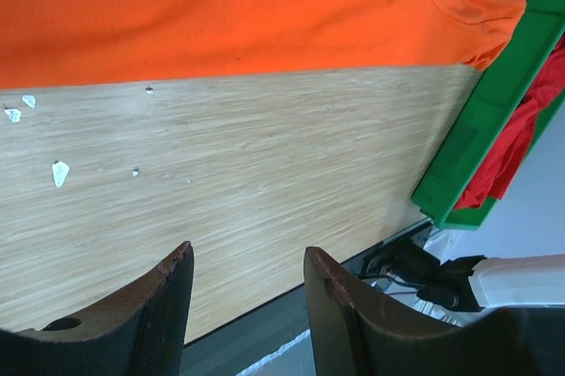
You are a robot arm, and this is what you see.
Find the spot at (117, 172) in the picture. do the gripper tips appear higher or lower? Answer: lower
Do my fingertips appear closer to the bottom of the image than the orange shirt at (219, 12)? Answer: yes
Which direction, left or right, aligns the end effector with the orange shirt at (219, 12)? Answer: left
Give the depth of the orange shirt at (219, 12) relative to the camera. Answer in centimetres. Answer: 22.9 cm
